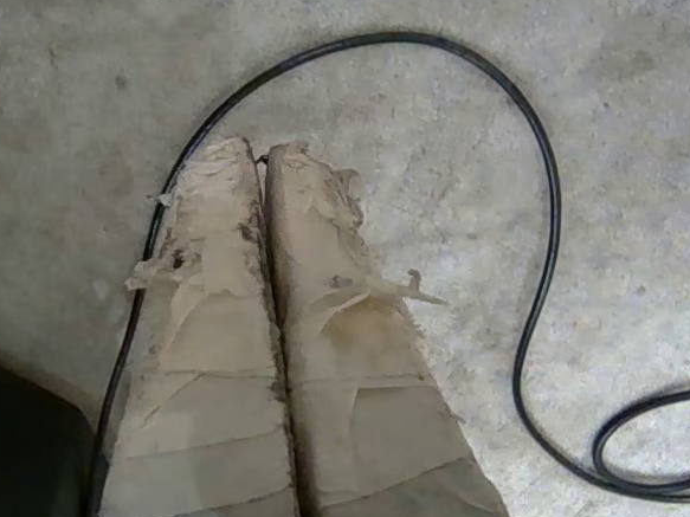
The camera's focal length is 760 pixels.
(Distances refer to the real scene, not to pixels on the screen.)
<question>What is the distance between the spot at pixel (657, 38) and the spot at pixel (566, 251), measured point to point?</question>
<answer>about 5.1 in</answer>
<question>In this photo, does the spot at pixel (444, 18) lie less than 7 in from the point the shot was taken from? True or false?</question>
<answer>false</answer>
<question>What distance is the spot at pixel (566, 251) from the camera at?</question>
<answer>about 19.3 in</answer>
<question>Determine whether the spot at pixel (505, 383) is positioned farther from the camera than the spot at pixel (144, 78). True or false?</question>
<answer>true</answer>
<question>If I'm looking through this camera, how far away is the spot at pixel (671, 149)?</question>
<answer>about 18.3 in</answer>
<question>Looking at this photo, what's the depth of the spot at pixel (657, 38)?</question>
<answer>about 16.9 in</answer>
<question>In this picture, how far from the camera is the spot at pixel (677, 94)?</question>
<answer>about 17.6 in</answer>
<question>If I drew a straight line from the spot at pixel (505, 383) to the spot at pixel (444, 18), how long would it be?</question>
<answer>about 9.8 in</answer>
